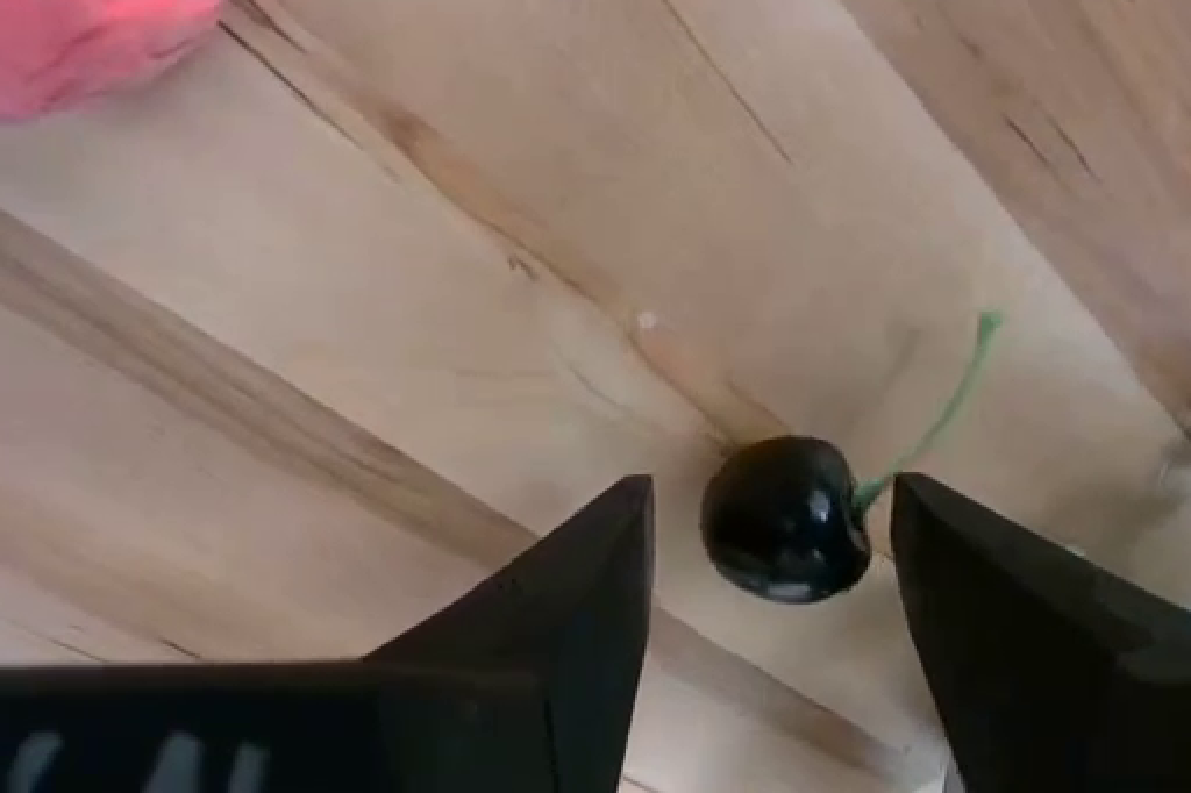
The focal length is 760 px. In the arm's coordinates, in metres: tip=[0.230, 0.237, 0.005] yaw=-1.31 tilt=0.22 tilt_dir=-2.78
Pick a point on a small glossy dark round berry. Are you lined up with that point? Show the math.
Small glossy dark round berry: pixel (782, 524)
Going straight down, the gripper lands at: (780, 481)
Offset right in the picture: about 0.001 m
Offset up in the picture: about -0.005 m
Picture right, in the arm's axes = (cos(yaw), sin(yaw)) = (cos(-1.31), sin(-1.31)) = (0.258, -0.966)
Picture up, in the arm's axes = (-sin(yaw), cos(yaw)) = (0.966, 0.258)
Move = offset right * picture right + offset up * picture up = 0.001 * (0.258, -0.966) + (-0.005) * (0.966, 0.258) = (-0.005, -0.002) m
Target = tip + move = (0.230, 0.237) + (-0.005, -0.002) = (0.225, 0.235) m
Length of the move = sqrt((-0.005)^2 + (-0.002)^2) = 0.005 m
Lined up (within 0.02 m)? 0.005 < 0.02, so yes
